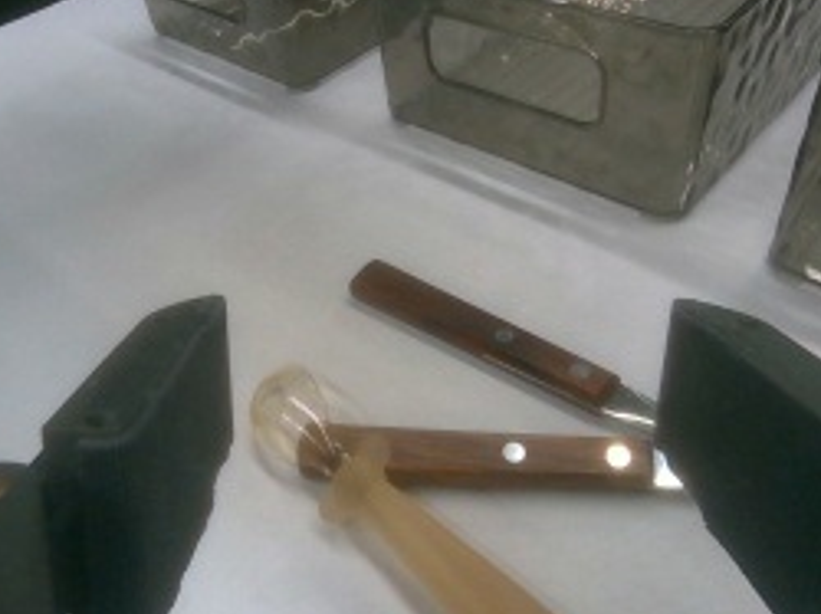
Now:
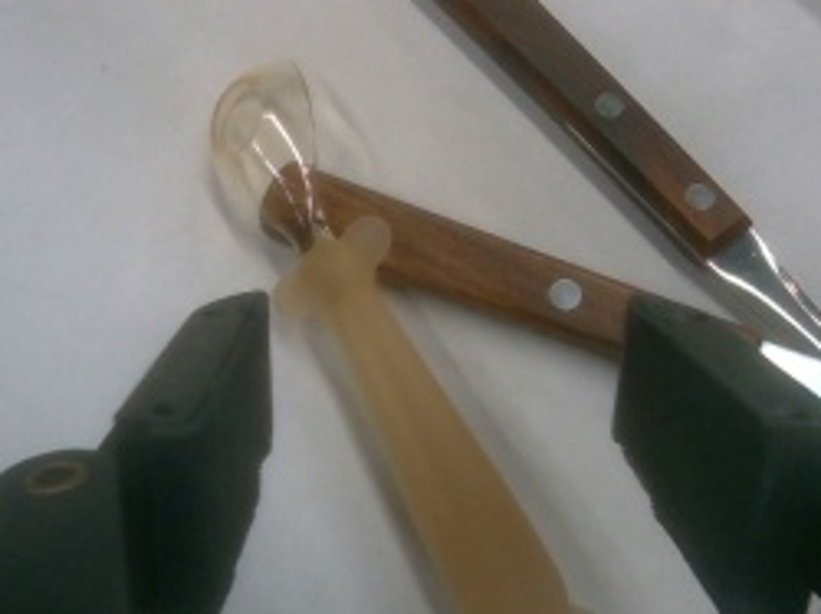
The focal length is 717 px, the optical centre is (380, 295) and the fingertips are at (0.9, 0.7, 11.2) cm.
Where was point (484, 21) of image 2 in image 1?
[411, 310]
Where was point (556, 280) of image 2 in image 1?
[505, 445]
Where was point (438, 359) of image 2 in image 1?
[444, 526]
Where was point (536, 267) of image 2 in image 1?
[489, 440]
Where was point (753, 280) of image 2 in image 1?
[635, 411]
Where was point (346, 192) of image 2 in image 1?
[351, 431]
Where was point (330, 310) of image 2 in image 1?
[362, 503]
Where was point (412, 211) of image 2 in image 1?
[398, 430]
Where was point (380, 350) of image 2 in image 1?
[402, 517]
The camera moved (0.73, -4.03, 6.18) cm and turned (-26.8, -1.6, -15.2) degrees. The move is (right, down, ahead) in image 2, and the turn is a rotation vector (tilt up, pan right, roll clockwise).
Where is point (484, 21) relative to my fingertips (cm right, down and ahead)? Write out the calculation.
Same point in image 1: (411, 310)
Lens distortion: small
With the camera's turn undone = (411, 310) rotated by (26.8, 1.6, 15.2) degrees = (478, -32)
Parallax in y = -32 - 21 = -53 px
Pixels from centre = -32 - 295 = -327 px
Depth = (focal length * move down - pixels from centre * move ahead) / parallax = (717 * (-4.03) - (-327) * 6.18) / (-53) = (-2889.51 - (-2020.86)) / (-53) = -868.65 / (-53) = 16.4 cm
Right of the camera = (x - centre x) * depth / focal length = (484 - 380) * 16.4 / 717 = 2.4 cm
Down from the camera = (y - centre y) * depth / focal length = (21 - 295) * 16.4 / 717 = -6.3 cm
Offset = (right, down, depth) - fingertips = (2.4, -6.3, 16.4) - (0.9, 0.7, 11.2) = (1.5, -7.0, 5.2) cm
Is that point where the fingertips would close? no
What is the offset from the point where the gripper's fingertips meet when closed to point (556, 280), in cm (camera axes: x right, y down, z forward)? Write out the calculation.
Same point in image 1: (505, 445)
Lens distortion: small
With the camera's turn undone = (505, 445) rotated by (26.8, 1.6, 15.2) degrees = (527, 138)
Parallax in y = 138 - 280 = -142 px
Pixels from centre = 138 - 295 = -157 px
Depth = (focal length * move down - pixels from centre * move ahead) / parallax = (717 * (-4.03) - (-157) * 6.18) / (-142) = (-2889.51 - (-970.26)) / (-142) = -1919.25 / (-142) = 13.5 cm
Right of the camera = (x - centre x) * depth / focal length = (556 - 380) * 13.5 / 717 = 3.3 cm
Down from the camera = (y - centre y) * depth / focal length = (280 - 295) * 13.5 / 717 = -0.3 cm
Offset = (right, down, depth) - fingertips = (3.3, -0.3, 13.5) - (0.9, 0.7, 11.2) = (2.4, -1.0, 2.3) cm
Is that point where the fingertips would close? no
